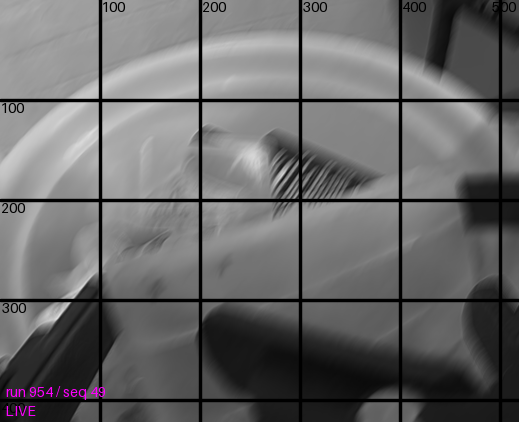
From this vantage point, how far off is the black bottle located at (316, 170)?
Roughly 224 millimeters.

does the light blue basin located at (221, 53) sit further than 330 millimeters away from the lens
no

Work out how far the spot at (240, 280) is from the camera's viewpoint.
Around 110 millimeters.

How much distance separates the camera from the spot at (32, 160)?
200 millimeters, roughly.

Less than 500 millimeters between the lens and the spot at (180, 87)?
yes

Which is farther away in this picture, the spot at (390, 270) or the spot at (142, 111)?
The more distant is the spot at (142, 111).

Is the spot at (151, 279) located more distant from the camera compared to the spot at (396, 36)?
no

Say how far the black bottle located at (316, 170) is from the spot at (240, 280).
~125 millimeters

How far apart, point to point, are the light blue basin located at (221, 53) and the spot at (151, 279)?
Roughly 188 millimeters.

